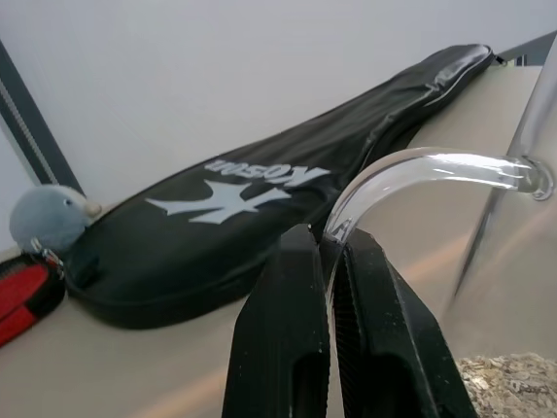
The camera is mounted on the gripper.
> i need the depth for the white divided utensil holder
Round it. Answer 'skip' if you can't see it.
skip
> Please give distance of the small grey plush toy at (52, 217) from pixel (320, 145). Round it. Answer 'skip' if you can't see it.
~25 centimeters
> From this vantage point, how far off is pixel (72, 111)? Round it.
~60 centimeters
> Depth estimate for pixel (28, 137), please. Round it.
~58 centimeters
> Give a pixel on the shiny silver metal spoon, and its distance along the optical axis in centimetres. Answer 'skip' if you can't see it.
skip
